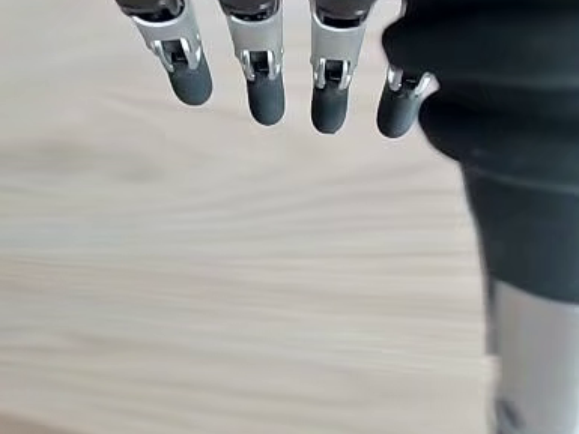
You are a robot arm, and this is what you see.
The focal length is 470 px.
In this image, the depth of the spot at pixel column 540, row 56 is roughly 1.9 inches.
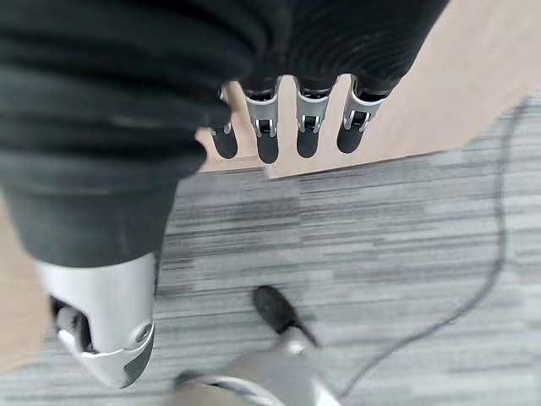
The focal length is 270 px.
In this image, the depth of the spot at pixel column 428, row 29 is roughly 2.6 inches.
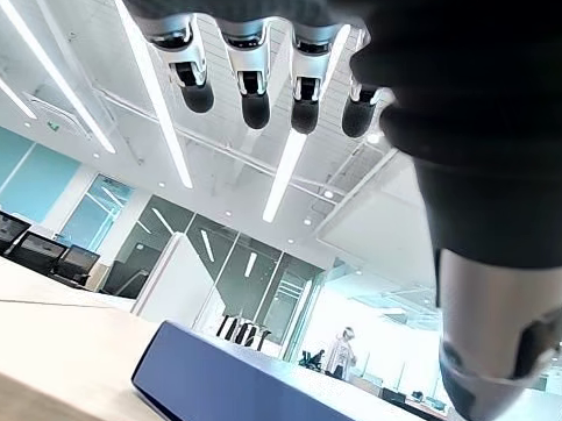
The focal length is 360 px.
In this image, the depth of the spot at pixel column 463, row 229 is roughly 2.8 inches.
